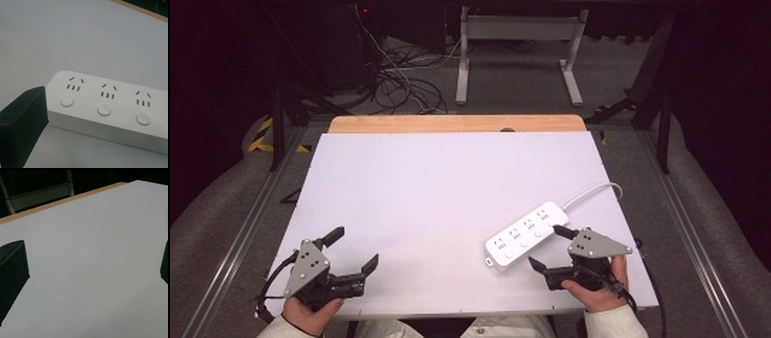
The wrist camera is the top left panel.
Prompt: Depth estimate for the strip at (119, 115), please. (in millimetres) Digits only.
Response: 160

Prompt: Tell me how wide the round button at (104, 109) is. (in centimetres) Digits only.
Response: 1.4

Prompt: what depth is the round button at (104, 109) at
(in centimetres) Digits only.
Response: 16.1

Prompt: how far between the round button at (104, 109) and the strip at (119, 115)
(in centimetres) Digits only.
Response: 1.8

